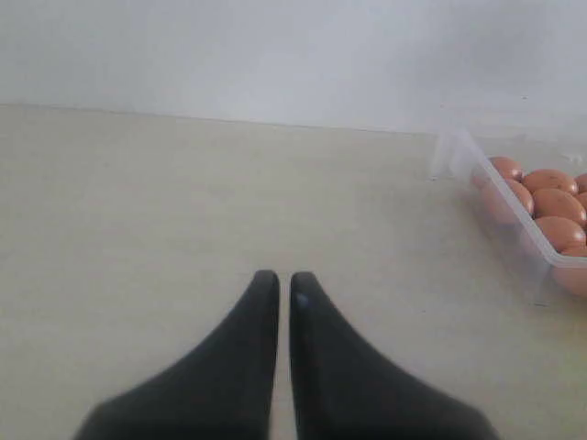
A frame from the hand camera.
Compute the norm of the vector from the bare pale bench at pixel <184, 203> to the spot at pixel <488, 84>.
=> approx. 44.9 cm
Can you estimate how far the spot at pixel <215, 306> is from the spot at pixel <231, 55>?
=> approx. 39.3 cm
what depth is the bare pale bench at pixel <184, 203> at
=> approx. 48.4 cm
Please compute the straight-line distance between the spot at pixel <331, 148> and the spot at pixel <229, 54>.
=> approx. 19.3 cm
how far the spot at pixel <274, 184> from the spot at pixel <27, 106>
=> approx. 43.0 cm
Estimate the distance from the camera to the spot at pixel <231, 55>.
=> approx. 63.0 cm
